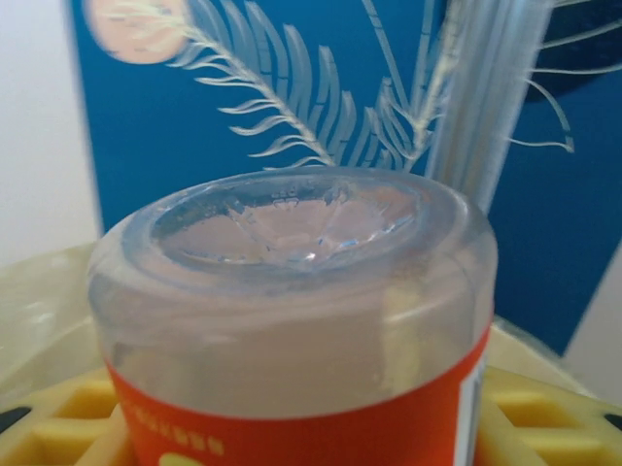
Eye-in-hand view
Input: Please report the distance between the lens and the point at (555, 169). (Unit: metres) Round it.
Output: around 0.26 m
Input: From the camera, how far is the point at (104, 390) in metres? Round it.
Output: around 0.07 m
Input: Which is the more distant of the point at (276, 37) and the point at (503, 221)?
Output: the point at (503, 221)
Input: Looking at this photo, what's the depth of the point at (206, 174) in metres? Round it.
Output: around 0.25 m
